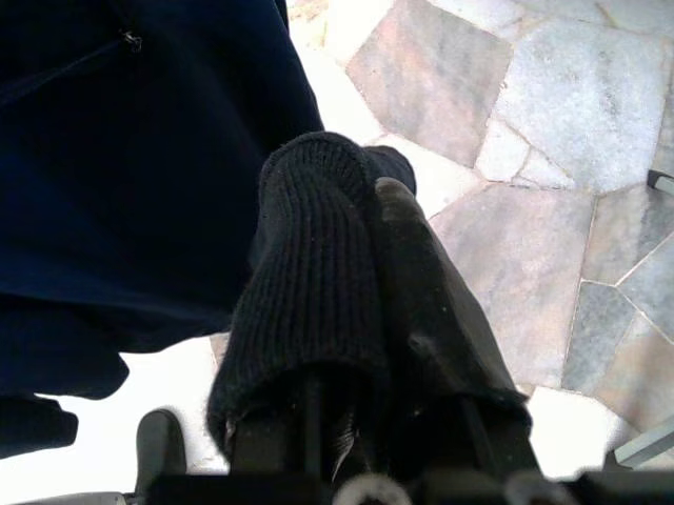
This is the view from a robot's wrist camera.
Relative to the camera, the point at [539, 265] sits at a depth of 69.4 cm.
The point at [589, 300] lies at a distance from the point at [205, 384] of about 62.3 cm.
In this image, the depth of the point at [548, 349] is roughly 66.4 cm.
Looking through the camera, the point at [449, 133] is about 75.5 cm away.
The segment joining the point at [548, 349] and the point at [631, 364] has a length of 12.3 cm.
From the viewpoint of this photo, the point at [589, 300] is 67.7 cm away.
From the viewpoint of this photo, the point at [631, 364] is 65.1 cm away.
The segment joining the point at [539, 265] and the point at [531, 377] has a length of 17.7 cm.
